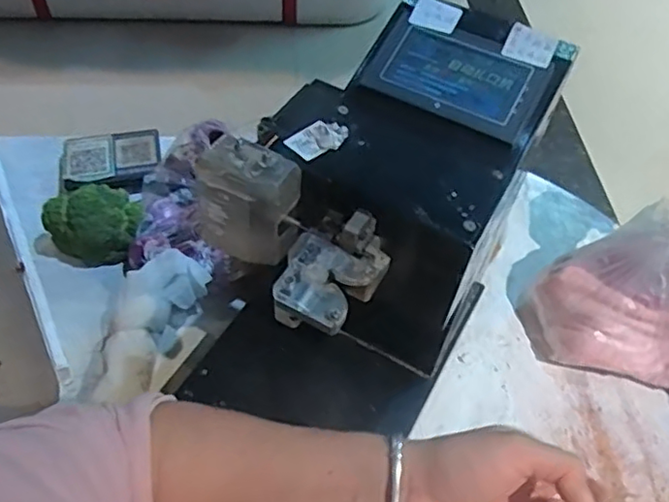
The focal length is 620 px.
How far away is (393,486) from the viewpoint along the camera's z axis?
0.354 metres

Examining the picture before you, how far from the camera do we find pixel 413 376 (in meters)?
0.723

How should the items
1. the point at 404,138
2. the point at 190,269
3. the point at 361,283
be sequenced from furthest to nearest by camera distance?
the point at 190,269 → the point at 404,138 → the point at 361,283

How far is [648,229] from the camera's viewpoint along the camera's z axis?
72.2cm

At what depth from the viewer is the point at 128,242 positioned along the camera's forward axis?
0.840 m

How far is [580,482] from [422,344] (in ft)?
1.235

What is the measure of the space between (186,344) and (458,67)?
1.635 ft

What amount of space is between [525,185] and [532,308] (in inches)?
9.59

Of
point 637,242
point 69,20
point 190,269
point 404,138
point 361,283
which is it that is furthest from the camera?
point 69,20

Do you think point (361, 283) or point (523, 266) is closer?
point (361, 283)

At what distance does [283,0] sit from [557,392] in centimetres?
195.6

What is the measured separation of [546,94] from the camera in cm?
48.9

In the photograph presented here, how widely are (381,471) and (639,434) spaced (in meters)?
0.530

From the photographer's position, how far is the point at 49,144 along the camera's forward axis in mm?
991

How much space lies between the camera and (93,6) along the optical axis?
252.7 centimetres

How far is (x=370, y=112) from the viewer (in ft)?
1.652

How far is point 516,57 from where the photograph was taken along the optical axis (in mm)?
498

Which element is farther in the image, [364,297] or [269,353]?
[269,353]

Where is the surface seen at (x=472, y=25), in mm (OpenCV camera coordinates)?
(117, -190, 520)

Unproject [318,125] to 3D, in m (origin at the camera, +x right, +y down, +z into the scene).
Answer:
(-0.012, -0.098, 0.481)

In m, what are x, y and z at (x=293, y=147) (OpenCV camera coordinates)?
(-0.032, -0.080, 0.479)

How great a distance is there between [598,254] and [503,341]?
16.5 cm

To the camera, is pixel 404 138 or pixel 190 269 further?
pixel 190 269
